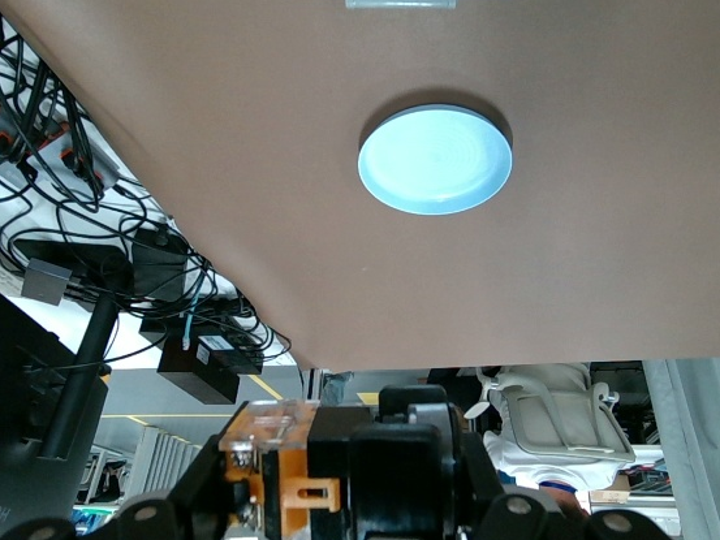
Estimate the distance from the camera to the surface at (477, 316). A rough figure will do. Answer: I'd estimate 1.00 m.
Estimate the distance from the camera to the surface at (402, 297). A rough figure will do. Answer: I'd estimate 0.95 m.
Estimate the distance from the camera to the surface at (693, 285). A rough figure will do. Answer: I'd estimate 0.85 m.
